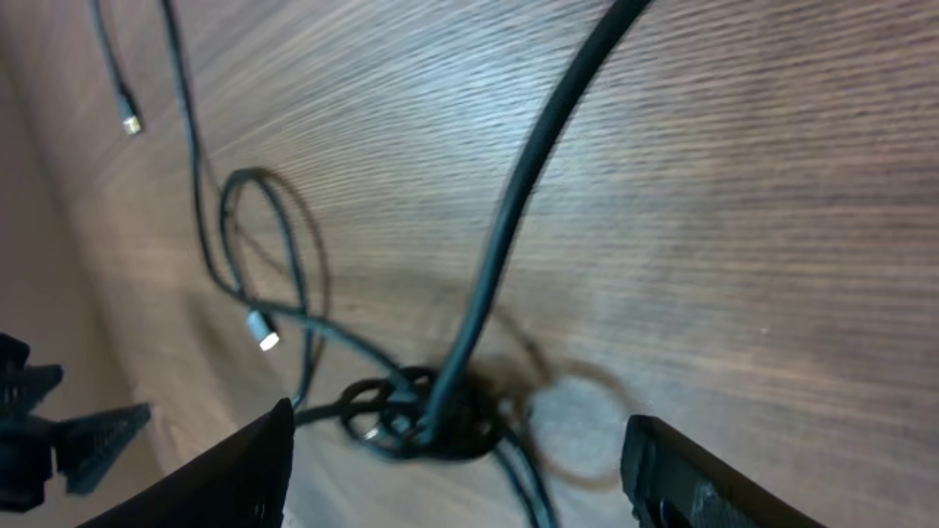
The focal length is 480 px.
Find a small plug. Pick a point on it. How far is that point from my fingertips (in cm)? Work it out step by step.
Where the fingertips would meet: at (463, 437), depth ~ 9.5 cm
Small plug: at (261, 327), depth ~ 32.6 cm
Forward = object depth - fingertip depth = 32.6 - 9.5 = 23.1 cm
Right of the fingertips ~ -13.9 cm
Down from the fingertips ~ 1.0 cm
Total distance = sqrt(forward**2 + right**2 + down**2) = sqrt(23.1**2 + (-13.9)**2 + 1.0**2) = 27.0 cm
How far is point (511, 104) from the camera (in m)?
0.15
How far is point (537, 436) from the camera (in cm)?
18.5
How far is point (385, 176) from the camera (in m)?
0.20
